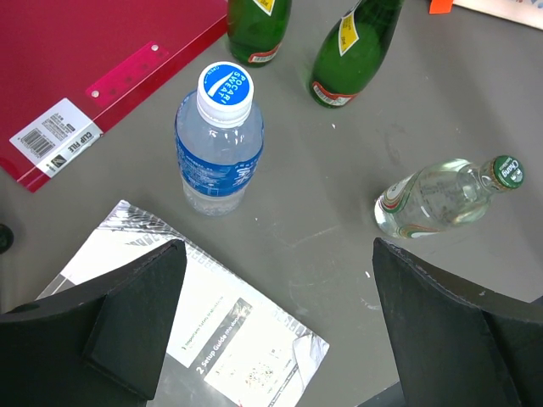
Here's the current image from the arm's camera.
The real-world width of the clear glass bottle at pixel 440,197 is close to 5.9 cm.
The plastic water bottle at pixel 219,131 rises 20.7 cm from the tabletop.
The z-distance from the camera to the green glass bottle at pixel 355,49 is 32.4 cm.
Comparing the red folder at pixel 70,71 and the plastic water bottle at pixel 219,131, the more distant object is the red folder.
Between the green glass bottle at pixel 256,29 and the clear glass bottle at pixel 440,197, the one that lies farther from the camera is the green glass bottle.
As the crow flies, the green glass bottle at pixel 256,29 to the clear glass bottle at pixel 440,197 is 24.9 cm.
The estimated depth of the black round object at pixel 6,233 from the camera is 29.0 cm.
